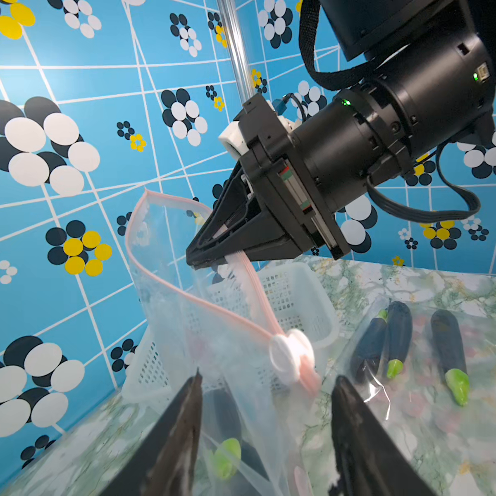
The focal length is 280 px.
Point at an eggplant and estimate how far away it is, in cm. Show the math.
Position in the image: (448, 343)
Edges: (440, 309), (463, 405)
Size in the image = sqrt((463 - 440)^2 + (405 - 309)^2) = 99 px
Real size ≈ 14.9 cm
Distance from the camera = focal length * real size / size in the image = 280 * 14.9 / 99 = 42.1 cm
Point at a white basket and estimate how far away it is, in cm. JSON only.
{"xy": [302, 307], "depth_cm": 63.4}
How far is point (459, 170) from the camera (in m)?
0.62
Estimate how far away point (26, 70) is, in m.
0.49
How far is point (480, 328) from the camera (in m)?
0.49
